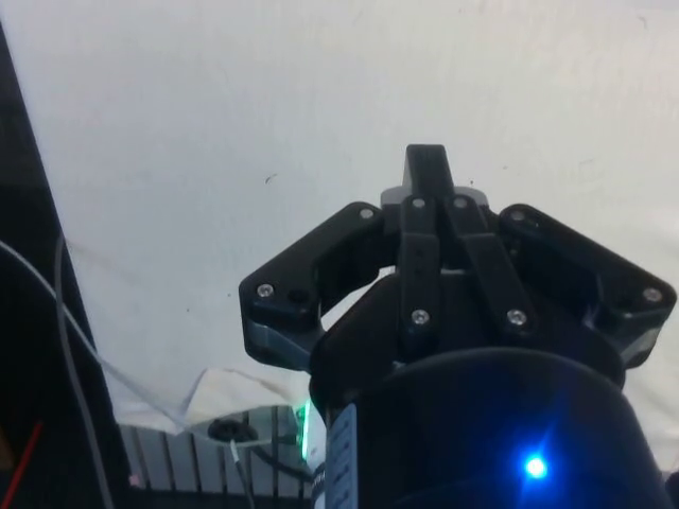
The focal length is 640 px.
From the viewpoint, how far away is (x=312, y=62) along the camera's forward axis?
551 mm

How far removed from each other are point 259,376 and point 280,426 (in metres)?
0.097

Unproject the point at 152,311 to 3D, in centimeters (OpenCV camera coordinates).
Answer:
(-22.2, 5.3, 75.9)

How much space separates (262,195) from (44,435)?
71.7 cm

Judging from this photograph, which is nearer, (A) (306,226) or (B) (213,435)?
(A) (306,226)

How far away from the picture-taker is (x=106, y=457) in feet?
3.115

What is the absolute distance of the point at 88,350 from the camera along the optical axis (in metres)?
0.814

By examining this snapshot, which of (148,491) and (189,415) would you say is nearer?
(189,415)

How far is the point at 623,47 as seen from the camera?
534 millimetres

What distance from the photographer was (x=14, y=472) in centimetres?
106.3

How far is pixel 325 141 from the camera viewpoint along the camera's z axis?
1.970ft

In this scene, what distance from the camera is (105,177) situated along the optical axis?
2.094ft

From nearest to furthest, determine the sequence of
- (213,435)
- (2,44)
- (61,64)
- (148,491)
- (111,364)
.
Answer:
1. (61,64)
2. (2,44)
3. (111,364)
4. (213,435)
5. (148,491)

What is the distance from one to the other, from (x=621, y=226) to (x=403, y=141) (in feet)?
0.788

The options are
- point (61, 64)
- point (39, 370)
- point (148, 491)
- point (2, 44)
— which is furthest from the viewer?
point (39, 370)

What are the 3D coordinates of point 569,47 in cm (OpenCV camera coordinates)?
(18.7, -18.0, 53.5)

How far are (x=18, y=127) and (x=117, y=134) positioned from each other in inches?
30.13

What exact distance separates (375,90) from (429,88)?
1.85 inches

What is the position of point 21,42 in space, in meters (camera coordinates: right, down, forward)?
(-0.271, -0.189, 0.551)

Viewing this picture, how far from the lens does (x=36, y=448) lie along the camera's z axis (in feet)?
3.568

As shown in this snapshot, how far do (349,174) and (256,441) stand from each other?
0.436 meters

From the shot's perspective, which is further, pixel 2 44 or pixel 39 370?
pixel 39 370

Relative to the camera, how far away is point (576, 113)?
0.573 m
